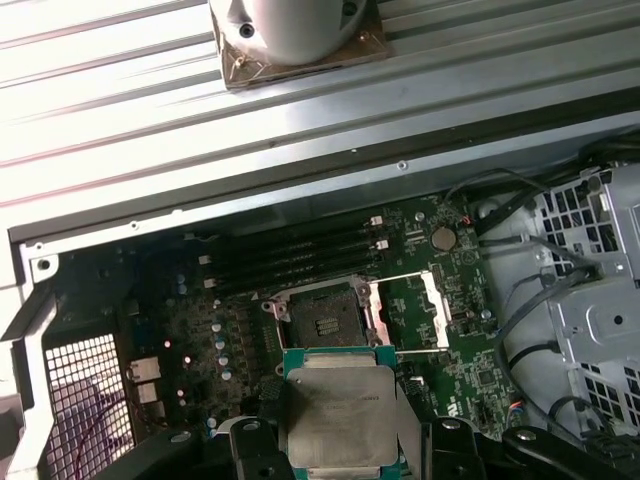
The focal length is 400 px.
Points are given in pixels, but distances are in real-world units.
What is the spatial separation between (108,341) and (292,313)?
0.144 metres

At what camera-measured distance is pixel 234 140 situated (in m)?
0.371

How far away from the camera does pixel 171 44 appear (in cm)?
37.9

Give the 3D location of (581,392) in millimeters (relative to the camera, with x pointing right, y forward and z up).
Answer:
(231, 344, -130)

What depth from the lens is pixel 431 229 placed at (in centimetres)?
34.4

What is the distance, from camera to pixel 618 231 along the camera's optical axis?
10.36 inches

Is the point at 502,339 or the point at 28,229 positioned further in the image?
the point at 502,339

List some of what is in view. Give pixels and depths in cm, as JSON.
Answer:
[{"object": "cover", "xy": [439, 305], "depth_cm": 29.4}]

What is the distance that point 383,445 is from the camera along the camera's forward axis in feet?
0.506

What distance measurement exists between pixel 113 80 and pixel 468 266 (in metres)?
0.372

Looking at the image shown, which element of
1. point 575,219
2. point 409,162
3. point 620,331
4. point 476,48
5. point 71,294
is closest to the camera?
point 409,162

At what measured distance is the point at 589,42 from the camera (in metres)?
0.358

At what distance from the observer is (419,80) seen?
368 millimetres

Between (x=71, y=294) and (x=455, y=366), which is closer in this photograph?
(x=71, y=294)

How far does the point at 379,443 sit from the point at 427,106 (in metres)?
0.306

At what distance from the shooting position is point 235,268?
0.343 meters

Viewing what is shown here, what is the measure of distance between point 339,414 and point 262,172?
118 millimetres

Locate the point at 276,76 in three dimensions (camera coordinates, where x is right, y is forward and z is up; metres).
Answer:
(-0.039, 0.373, 0.159)
